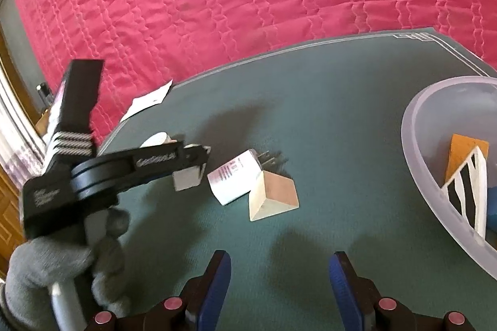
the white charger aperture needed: 0.032 m
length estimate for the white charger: 0.045 m
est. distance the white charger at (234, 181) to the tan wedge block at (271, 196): 0.037 m
